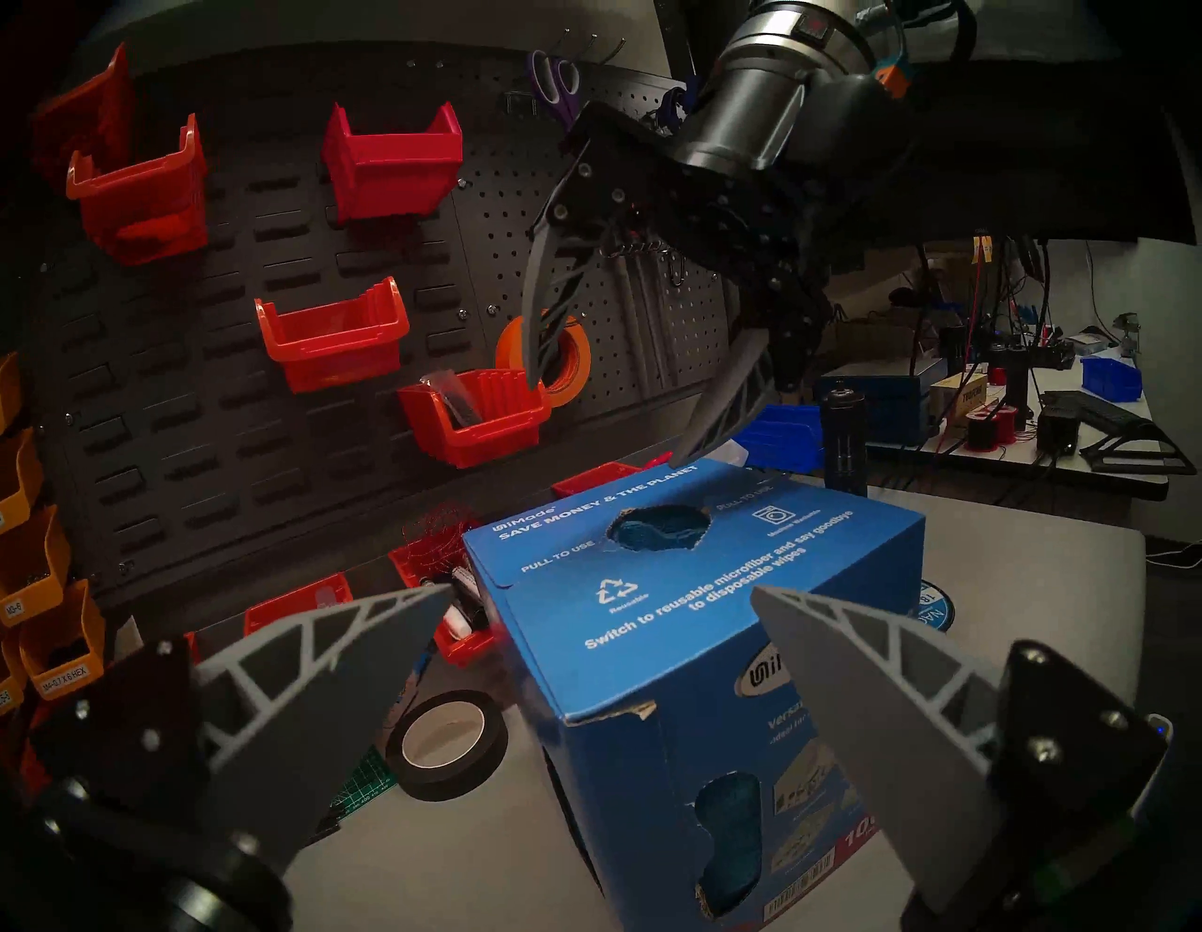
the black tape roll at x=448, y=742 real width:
106 millimeters
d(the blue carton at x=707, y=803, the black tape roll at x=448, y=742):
318 millimeters
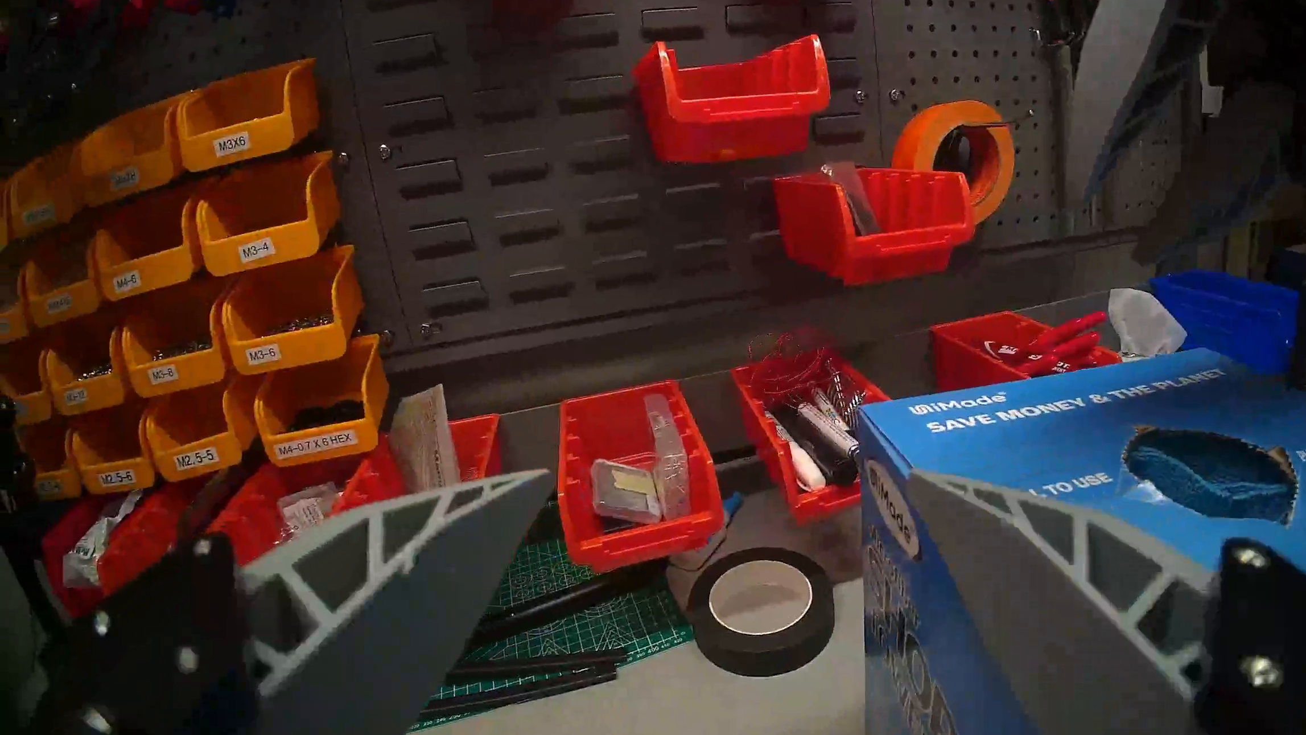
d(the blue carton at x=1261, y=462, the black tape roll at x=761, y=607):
342 millimeters
